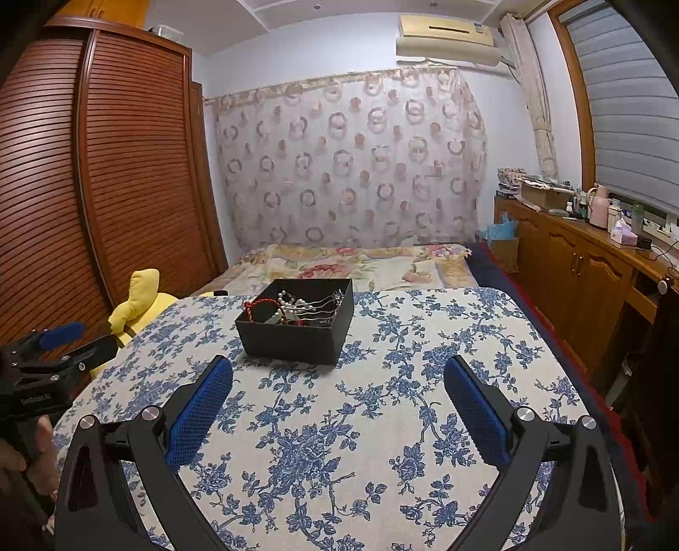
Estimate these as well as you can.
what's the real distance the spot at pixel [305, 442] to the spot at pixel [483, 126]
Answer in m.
2.39

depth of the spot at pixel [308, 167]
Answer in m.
2.02

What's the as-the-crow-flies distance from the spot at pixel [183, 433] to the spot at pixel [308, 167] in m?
2.22

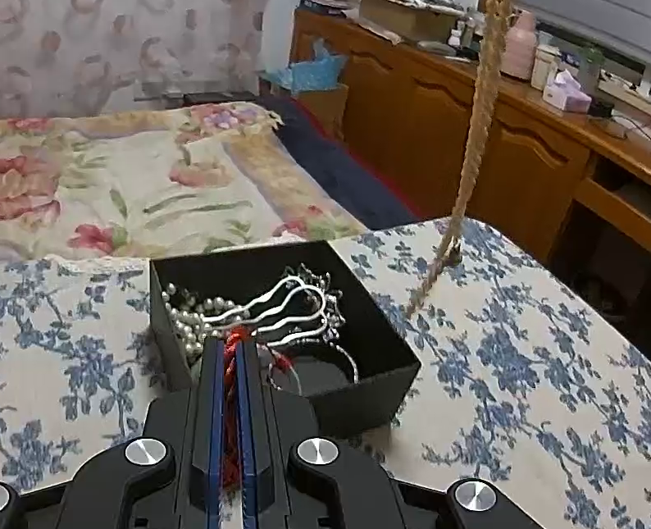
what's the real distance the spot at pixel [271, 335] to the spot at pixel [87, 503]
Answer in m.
0.27

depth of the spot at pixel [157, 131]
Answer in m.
1.26

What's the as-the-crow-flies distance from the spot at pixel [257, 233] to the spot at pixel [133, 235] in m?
0.24

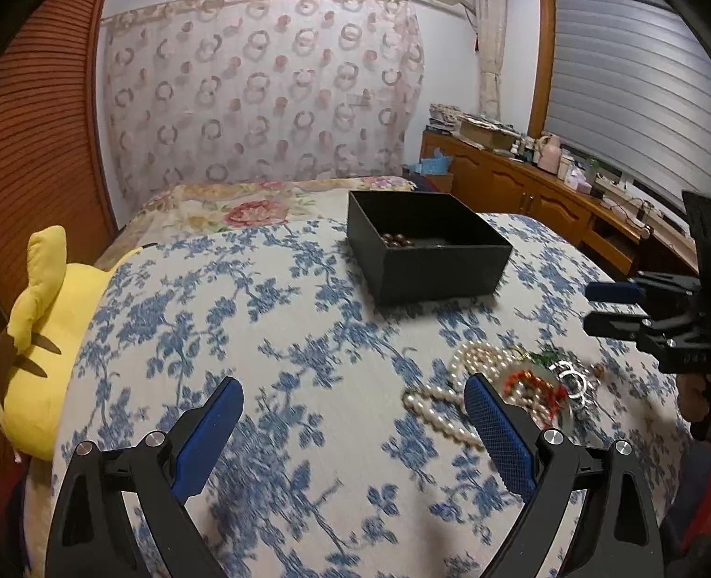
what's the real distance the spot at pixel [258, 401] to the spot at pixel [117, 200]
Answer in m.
2.29

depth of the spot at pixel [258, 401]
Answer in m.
0.16

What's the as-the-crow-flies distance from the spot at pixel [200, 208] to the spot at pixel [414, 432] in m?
1.20

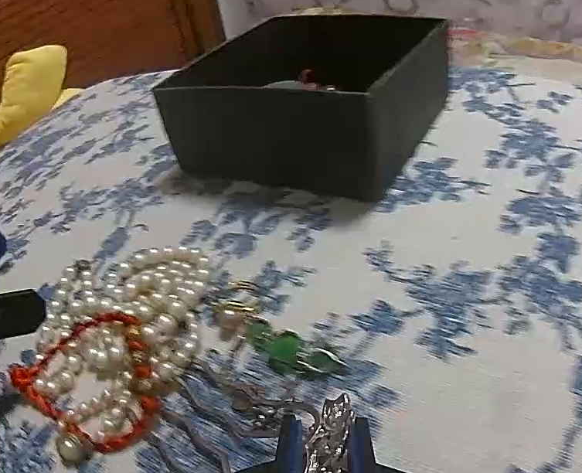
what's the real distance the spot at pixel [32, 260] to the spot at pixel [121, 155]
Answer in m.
0.11

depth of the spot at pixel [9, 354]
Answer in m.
0.20

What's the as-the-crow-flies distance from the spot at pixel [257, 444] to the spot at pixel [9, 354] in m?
0.14

